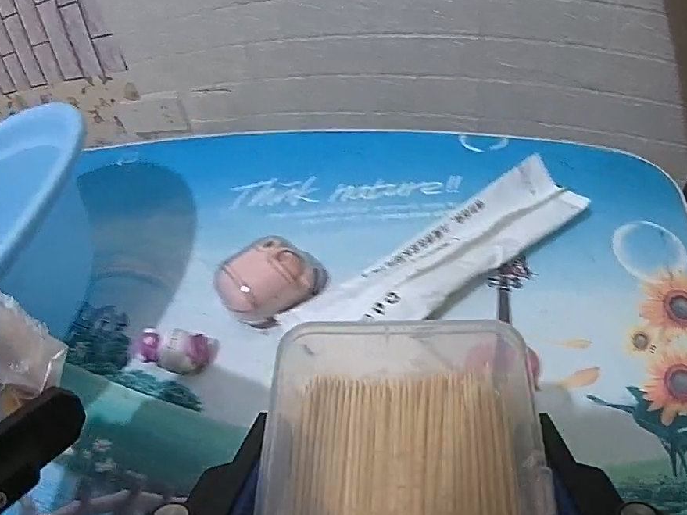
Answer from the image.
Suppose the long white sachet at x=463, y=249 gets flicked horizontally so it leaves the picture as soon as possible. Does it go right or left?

right

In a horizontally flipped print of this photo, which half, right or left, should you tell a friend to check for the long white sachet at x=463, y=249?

left

